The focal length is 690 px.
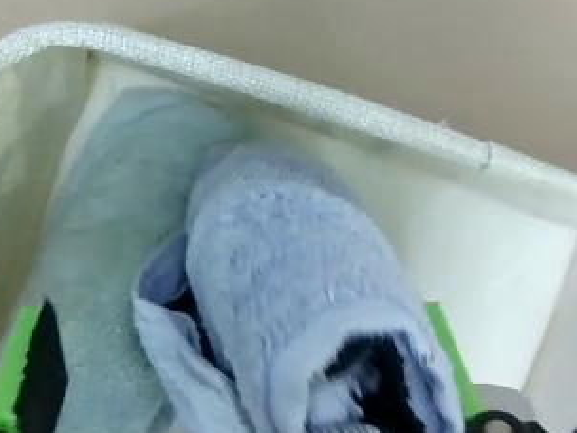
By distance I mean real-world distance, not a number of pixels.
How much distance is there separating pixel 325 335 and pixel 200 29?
0.222 m

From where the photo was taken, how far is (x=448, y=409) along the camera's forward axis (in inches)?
4.00

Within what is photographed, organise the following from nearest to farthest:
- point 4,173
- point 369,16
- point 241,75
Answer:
point 241,75 < point 4,173 < point 369,16

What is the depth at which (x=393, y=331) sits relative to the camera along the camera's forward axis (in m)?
0.104

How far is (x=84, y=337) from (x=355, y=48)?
0.178 m

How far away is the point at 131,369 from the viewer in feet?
0.701

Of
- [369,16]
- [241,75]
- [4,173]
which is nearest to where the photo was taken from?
[241,75]

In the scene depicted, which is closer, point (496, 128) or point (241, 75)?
point (241, 75)

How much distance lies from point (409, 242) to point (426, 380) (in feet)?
0.743

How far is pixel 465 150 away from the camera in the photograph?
0.177 meters

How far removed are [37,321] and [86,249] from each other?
10.1 cm

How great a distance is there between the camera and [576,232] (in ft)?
1.096

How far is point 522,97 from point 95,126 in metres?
0.203

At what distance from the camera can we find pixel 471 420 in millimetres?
104

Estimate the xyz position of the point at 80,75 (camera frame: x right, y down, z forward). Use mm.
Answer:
(-85, -58, 272)

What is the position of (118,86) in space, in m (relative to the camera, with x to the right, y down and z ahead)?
(-0.074, -0.057, 0.293)

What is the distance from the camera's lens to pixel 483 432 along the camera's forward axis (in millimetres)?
101

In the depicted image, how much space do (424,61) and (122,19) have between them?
14.0cm

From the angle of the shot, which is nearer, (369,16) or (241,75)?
(241,75)

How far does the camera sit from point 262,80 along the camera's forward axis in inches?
6.56

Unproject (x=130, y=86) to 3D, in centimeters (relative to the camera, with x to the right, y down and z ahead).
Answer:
(-6.9, -5.6, 29.1)

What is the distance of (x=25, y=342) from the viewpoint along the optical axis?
0.399 ft
